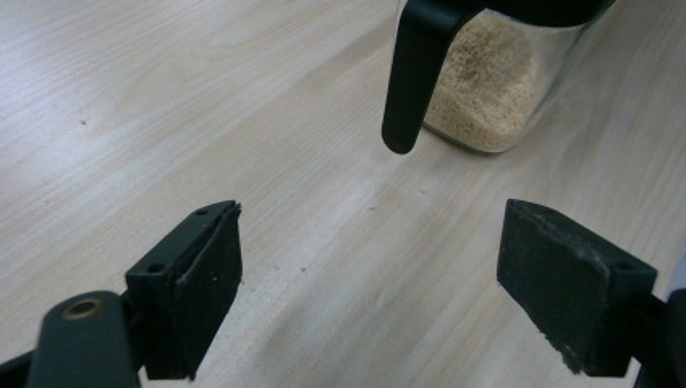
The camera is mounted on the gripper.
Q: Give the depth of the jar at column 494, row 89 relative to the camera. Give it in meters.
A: Its depth is about 0.140 meters.
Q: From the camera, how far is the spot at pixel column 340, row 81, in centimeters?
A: About 19.9 centimeters.
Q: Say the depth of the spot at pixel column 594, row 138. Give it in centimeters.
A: 17.4 centimeters, roughly.
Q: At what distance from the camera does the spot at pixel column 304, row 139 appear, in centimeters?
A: 17.4 centimeters, roughly.
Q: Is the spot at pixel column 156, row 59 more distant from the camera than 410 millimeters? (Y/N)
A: N.
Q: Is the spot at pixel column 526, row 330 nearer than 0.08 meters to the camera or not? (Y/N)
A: N.
